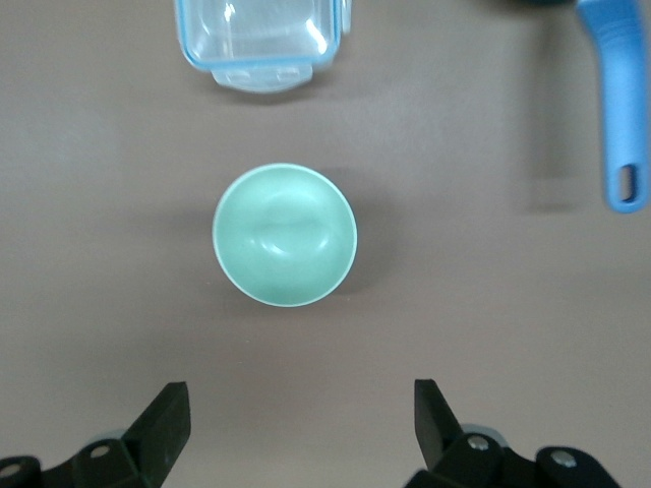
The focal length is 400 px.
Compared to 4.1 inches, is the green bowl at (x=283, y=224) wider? yep
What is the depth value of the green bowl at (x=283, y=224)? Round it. about 16 inches
